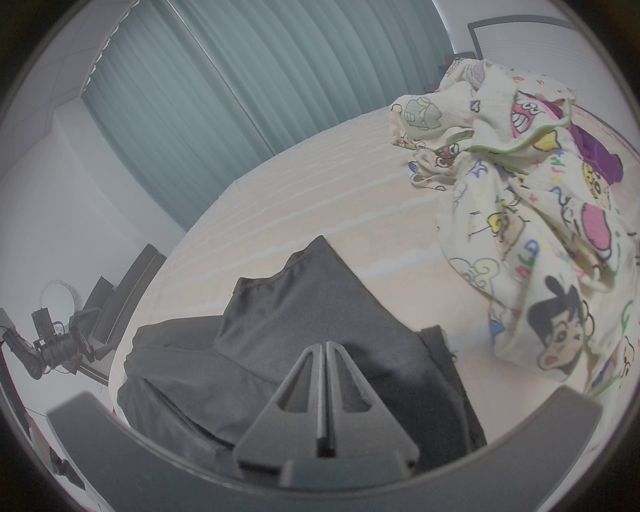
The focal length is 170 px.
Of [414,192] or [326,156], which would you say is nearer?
[414,192]

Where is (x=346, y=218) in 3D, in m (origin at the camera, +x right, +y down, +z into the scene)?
(0.034, -0.048, 0.219)

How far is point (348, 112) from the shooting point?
1067 millimetres

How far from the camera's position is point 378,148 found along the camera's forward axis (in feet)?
1.088

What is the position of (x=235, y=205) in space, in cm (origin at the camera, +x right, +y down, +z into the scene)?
(-30.9, -18.5, 57.9)

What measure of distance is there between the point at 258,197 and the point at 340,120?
44.61 inches

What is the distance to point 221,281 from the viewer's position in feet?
0.874

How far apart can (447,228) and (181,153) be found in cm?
214.9

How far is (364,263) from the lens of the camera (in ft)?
0.527

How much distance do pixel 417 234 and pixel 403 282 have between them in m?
0.055

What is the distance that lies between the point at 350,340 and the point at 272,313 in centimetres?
8.2

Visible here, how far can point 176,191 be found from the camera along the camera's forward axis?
1.605 m

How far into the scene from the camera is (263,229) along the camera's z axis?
1.016 ft

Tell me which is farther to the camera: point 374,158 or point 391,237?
point 374,158

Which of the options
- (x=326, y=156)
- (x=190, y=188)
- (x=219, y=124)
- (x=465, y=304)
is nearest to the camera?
(x=465, y=304)

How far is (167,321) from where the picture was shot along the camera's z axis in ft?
0.825

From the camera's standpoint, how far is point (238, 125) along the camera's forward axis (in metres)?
1.145

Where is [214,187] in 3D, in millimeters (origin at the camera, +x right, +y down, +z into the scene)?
(-1134, -732, 1603)

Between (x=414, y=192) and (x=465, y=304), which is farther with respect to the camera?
(x=414, y=192)

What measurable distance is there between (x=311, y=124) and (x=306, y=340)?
1.499 meters

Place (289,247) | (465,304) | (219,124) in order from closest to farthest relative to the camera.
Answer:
(465,304)
(289,247)
(219,124)

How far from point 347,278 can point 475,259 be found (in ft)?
0.338

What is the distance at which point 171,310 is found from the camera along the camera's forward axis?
0.989 ft
